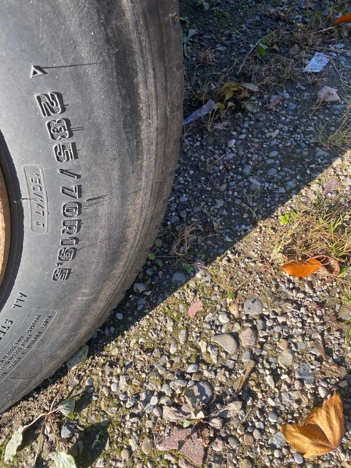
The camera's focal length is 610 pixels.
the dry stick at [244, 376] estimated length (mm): 49
